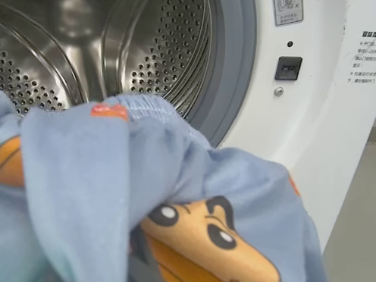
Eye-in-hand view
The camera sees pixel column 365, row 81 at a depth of 0.367 meters.
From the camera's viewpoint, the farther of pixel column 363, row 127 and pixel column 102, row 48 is pixel column 102, row 48.
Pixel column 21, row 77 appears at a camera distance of 0.605 meters.
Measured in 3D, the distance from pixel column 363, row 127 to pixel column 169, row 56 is 0.353 meters.
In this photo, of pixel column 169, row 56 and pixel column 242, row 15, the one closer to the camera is pixel column 242, row 15.
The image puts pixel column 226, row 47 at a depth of 0.336 meters.
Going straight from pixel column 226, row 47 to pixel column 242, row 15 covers 0.029 meters.
